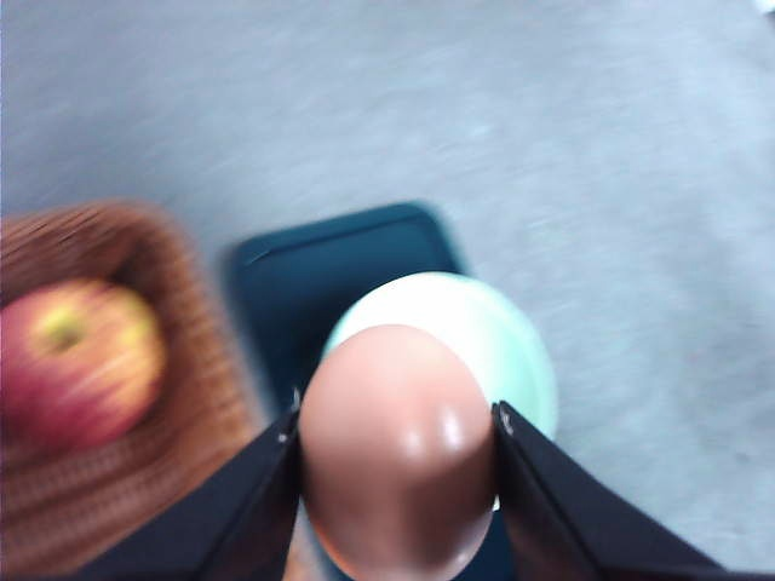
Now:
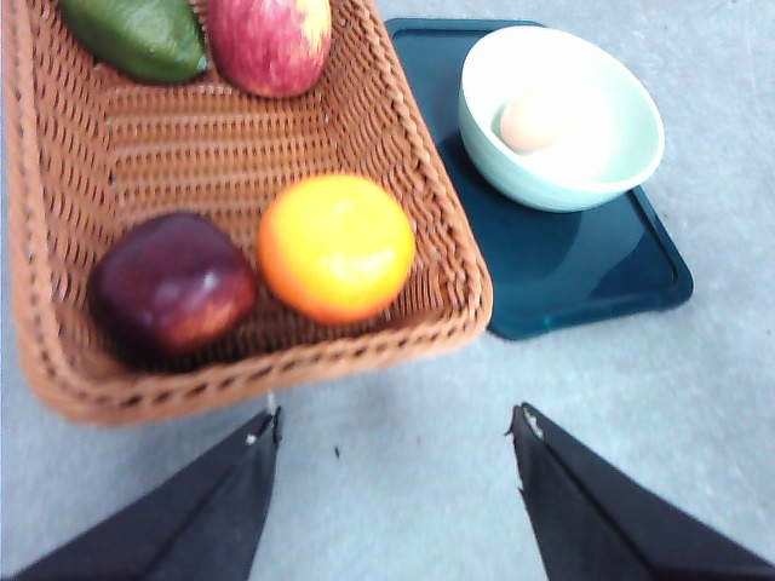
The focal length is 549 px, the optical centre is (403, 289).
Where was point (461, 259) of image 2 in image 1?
out of view
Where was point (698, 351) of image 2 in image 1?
out of view
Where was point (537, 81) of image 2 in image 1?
[417, 322]
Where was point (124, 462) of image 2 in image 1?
out of view
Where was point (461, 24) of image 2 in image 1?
[330, 229]
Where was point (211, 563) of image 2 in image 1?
on the gripper
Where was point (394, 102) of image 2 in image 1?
hidden
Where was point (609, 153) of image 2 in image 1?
hidden
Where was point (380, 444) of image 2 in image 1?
out of view
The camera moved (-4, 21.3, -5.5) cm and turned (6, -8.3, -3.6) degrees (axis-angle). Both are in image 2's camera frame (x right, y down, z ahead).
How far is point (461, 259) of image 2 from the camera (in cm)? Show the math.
In image 1: out of view, so can't triangulate
Depth ~ 27.0 cm
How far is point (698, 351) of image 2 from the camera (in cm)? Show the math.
In image 1: out of view, so can't triangulate
Depth ~ 36.5 cm
